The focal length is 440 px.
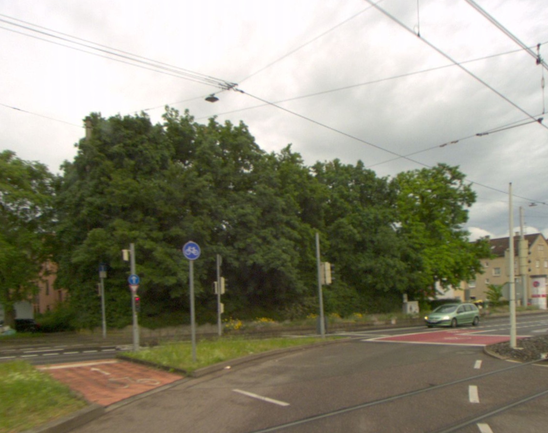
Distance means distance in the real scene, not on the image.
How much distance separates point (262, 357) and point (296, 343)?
3028 mm

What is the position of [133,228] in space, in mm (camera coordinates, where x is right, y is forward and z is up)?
(-7072, 21881, -619)

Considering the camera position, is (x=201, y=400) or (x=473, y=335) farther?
(x=473, y=335)

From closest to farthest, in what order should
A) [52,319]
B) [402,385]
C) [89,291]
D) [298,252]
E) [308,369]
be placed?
[402,385], [308,369], [89,291], [298,252], [52,319]

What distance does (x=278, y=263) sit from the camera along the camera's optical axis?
2541 centimetres

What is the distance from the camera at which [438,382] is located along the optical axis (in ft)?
26.5

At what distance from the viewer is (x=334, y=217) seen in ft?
109

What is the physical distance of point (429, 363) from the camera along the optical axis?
10.4m

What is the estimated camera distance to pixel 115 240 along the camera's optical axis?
837 inches

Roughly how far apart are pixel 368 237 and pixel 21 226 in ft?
87.7

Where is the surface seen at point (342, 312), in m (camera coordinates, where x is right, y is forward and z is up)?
(5.24, 33.92, -7.46)

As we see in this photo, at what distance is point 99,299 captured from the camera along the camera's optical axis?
23150mm

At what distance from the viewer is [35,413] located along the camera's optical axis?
5.47 meters

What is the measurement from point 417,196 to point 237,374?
4244 cm

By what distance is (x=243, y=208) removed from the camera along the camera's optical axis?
85.2 feet

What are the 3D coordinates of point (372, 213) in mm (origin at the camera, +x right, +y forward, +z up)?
(7858, 37040, 46)

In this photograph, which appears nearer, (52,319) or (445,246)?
(52,319)

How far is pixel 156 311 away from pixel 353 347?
1310 cm

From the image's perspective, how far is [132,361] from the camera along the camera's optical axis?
11484 millimetres

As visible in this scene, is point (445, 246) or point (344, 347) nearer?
point (344, 347)

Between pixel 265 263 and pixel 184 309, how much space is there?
17.8ft

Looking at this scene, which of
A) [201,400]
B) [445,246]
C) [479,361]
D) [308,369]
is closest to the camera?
[201,400]

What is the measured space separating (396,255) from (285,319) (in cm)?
1272
